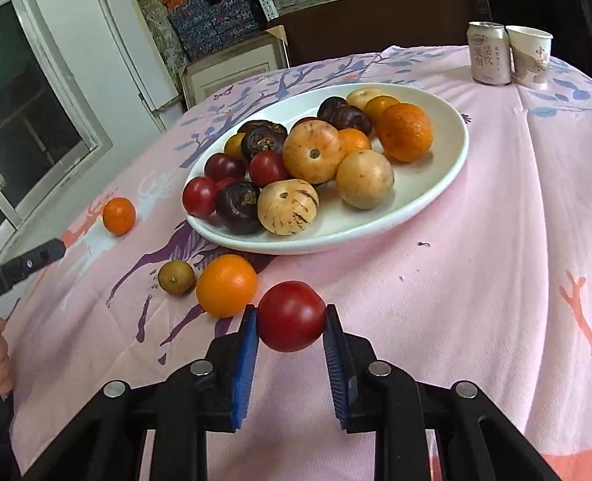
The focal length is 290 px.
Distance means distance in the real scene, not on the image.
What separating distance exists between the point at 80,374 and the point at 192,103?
5.065ft

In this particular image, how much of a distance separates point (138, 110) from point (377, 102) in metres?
1.44

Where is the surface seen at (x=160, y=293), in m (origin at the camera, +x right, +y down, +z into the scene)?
(-0.113, 0.045, 0.222)

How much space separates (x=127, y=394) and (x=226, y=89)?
77.7 centimetres

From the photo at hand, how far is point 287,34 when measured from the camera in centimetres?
104.9

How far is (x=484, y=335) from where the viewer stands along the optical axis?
0.12 m

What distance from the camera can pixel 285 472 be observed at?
0.10m

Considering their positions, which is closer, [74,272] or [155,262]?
[155,262]

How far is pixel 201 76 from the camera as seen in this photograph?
1.29m

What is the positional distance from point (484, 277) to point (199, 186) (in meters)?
0.20

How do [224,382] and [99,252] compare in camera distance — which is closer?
[224,382]

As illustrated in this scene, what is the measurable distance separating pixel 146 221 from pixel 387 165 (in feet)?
0.90

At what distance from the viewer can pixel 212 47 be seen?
129.4cm

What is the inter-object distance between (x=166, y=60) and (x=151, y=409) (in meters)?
1.75

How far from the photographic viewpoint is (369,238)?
0.19m

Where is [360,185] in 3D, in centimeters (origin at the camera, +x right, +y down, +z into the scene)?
(4.1, -3.5, 18.3)

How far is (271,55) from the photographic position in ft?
3.61

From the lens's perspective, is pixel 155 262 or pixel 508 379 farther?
pixel 155 262

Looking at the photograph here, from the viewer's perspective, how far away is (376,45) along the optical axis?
95.0 cm

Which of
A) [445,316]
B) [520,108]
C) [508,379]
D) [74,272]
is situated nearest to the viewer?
[508,379]

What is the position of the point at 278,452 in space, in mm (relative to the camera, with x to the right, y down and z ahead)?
(-8, 100, 111)

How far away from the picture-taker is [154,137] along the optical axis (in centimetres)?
136.3

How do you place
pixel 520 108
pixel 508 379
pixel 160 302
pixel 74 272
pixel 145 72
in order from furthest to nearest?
pixel 145 72, pixel 74 272, pixel 520 108, pixel 160 302, pixel 508 379
